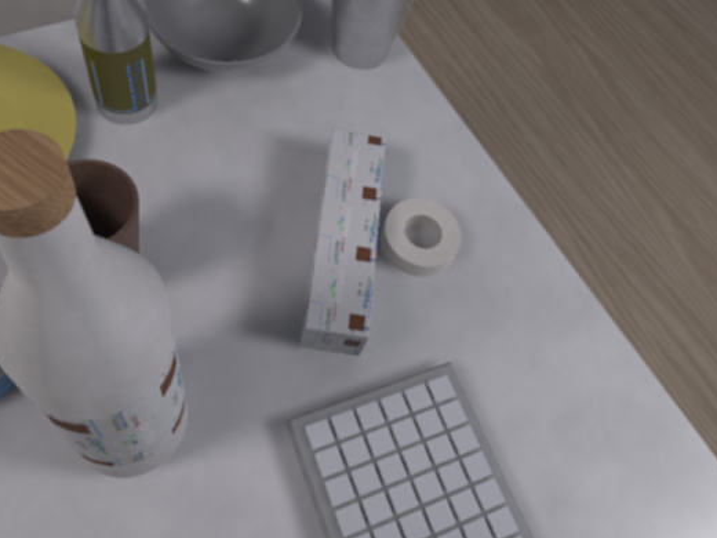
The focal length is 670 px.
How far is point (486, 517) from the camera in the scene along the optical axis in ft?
1.53

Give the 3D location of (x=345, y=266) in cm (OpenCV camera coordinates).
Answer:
(-1.0, -0.2, 50.1)

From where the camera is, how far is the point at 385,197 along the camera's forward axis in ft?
1.91

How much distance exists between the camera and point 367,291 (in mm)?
495

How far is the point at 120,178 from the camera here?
0.44 metres

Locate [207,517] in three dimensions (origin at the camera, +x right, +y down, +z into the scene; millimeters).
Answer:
(-98, 160, 448)

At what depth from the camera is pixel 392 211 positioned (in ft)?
1.82

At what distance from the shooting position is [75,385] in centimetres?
28.2

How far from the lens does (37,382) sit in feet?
0.92

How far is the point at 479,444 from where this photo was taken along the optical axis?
48.3 centimetres

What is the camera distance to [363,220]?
0.52 metres
